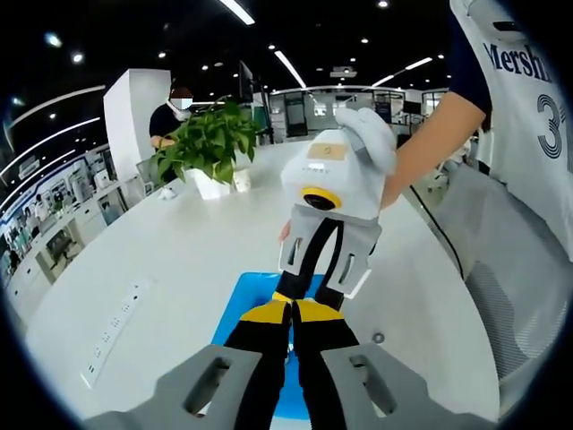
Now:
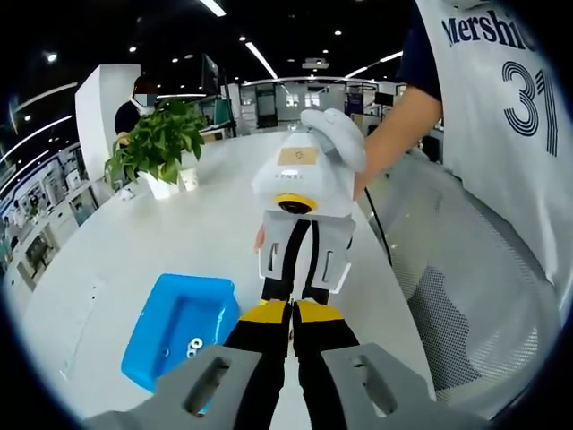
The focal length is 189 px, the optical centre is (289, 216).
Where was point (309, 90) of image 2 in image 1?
[337, 99]
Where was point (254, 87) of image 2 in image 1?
[283, 96]
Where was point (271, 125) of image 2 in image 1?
[301, 134]
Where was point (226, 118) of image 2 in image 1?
[263, 125]
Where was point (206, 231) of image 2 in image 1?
[273, 231]
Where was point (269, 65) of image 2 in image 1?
[297, 74]
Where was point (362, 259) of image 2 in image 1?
[428, 257]
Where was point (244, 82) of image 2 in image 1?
[273, 91]
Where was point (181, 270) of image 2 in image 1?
[252, 269]
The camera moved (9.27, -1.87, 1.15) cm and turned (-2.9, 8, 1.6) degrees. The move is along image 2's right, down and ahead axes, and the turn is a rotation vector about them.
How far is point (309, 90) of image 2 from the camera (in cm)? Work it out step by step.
Same point in image 1: (337, 99)
Lens distortion: too large to triangulate
Depth ≈ 464.1 cm
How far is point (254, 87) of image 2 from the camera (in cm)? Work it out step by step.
Same point in image 1: (283, 96)
Lens distortion: too large to triangulate
Depth ≈ 455.9 cm
